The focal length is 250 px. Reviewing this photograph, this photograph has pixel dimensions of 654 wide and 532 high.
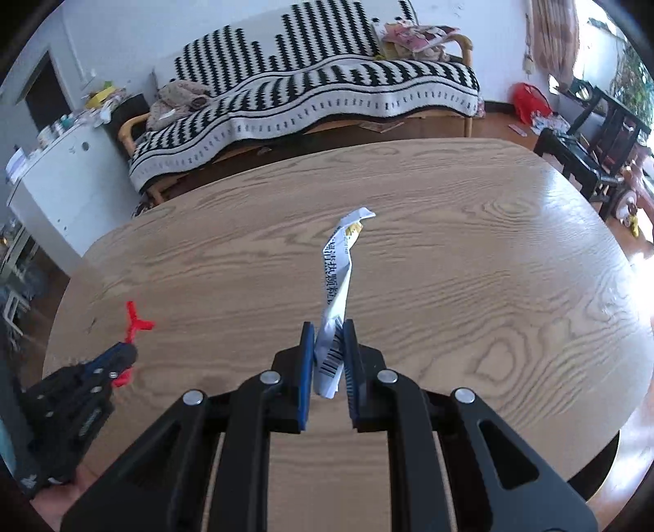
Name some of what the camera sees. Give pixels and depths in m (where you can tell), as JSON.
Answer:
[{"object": "red bag", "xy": [529, 102]}, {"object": "red strip", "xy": [135, 323], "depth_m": 0.176}, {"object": "barcode", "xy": [332, 359], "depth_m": 0.105}]

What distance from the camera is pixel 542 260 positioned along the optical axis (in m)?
0.212

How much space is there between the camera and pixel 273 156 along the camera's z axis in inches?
54.81

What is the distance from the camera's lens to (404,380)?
0.240 feet

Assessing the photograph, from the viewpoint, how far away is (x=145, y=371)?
0.746ft

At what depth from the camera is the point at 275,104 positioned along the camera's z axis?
799 mm

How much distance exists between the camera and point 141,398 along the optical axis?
206mm

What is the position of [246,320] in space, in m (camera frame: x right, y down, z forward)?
(-0.084, 0.053, 0.246)

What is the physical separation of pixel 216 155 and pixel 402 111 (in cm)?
78.8

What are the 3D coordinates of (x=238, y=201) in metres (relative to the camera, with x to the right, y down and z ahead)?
(-0.145, -0.109, 0.378)

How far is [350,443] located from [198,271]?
0.893 feet

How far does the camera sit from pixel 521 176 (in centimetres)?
29.7

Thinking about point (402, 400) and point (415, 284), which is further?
point (415, 284)

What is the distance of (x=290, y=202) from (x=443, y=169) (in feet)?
0.776

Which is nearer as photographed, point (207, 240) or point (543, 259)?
point (543, 259)

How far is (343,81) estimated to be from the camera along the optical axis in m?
0.758

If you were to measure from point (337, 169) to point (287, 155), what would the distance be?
3.767 ft

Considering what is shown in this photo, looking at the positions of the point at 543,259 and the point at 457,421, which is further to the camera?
the point at 543,259
